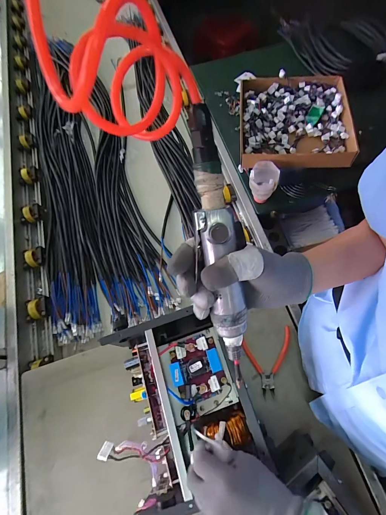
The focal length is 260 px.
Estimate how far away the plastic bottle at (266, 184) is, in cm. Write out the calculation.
Edges: (264, 160), (264, 202)
True span across the line of sight ≈ 10.5 cm
Span in the image = 202 - 160 = 42 px
Depth = focal length · true span / span in the image = 260 · 10.5 / 42 = 65.0 cm
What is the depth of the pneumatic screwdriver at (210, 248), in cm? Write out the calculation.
Edges: (194, 104), (240, 386)
True span across the line of sight ≈ 29.5 cm
Span in the image = √((240 - 194)² + (386 - 104)²) = 286 px
Depth = focal length · true span / span in the image = 260 · 29.5 / 286 = 26.8 cm
